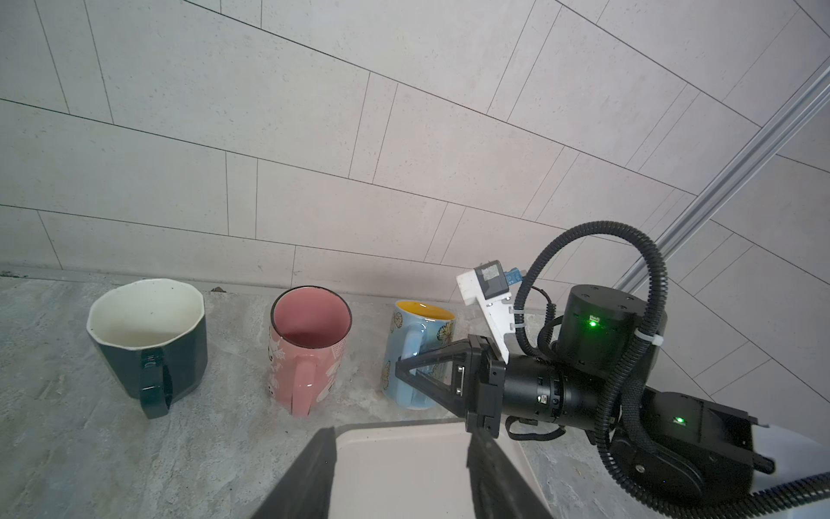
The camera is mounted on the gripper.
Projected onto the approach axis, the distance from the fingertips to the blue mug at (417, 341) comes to 19.5 cm.
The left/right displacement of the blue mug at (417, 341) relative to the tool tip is 2.1 cm to the right.
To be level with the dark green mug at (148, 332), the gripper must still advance 19.8 cm.
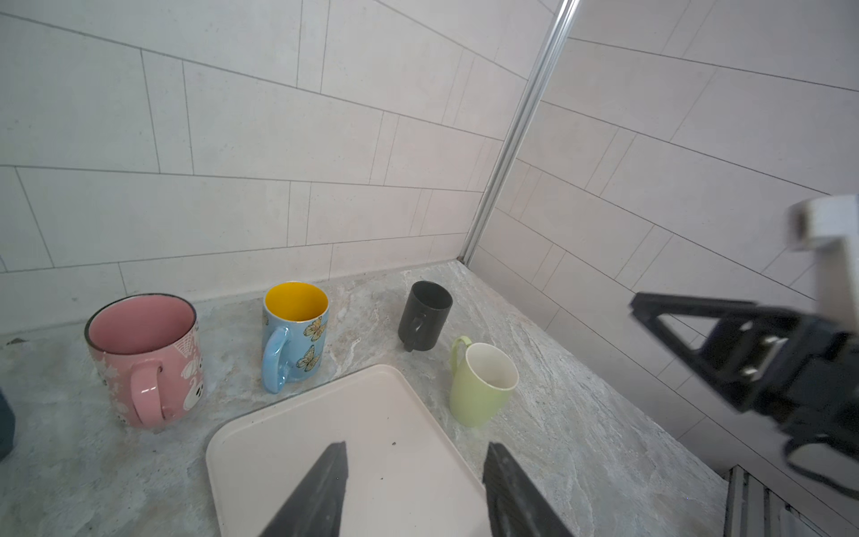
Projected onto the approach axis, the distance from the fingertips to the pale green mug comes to 24.3 cm.
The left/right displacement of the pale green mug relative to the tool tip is 9.8 cm to the right.
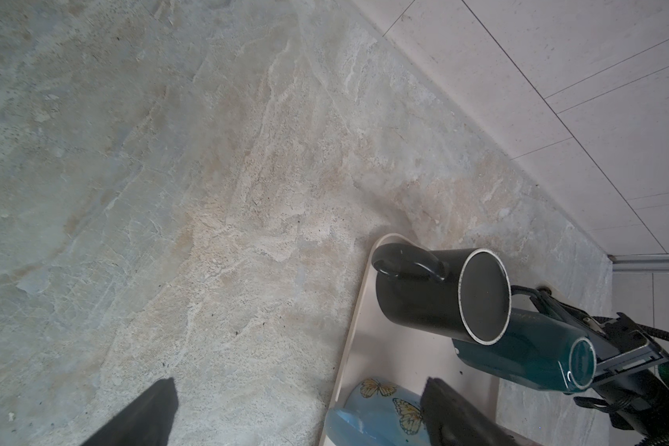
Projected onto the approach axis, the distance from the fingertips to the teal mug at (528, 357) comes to 13.5 cm.
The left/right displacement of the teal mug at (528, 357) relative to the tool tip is 24.7 cm to the right.
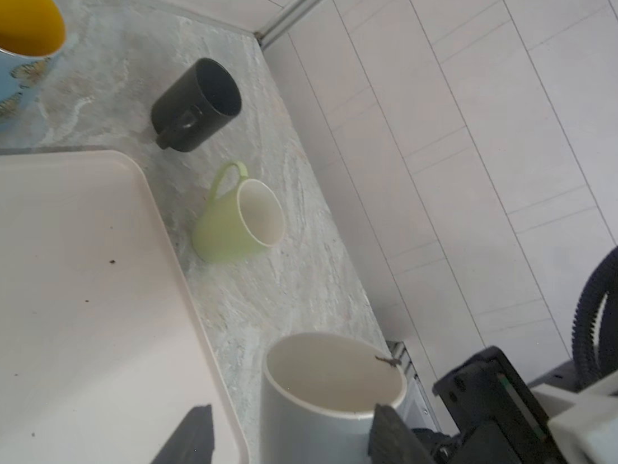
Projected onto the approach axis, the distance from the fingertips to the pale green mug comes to 31.8 cm.
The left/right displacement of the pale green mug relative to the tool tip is 6.4 cm to the left.
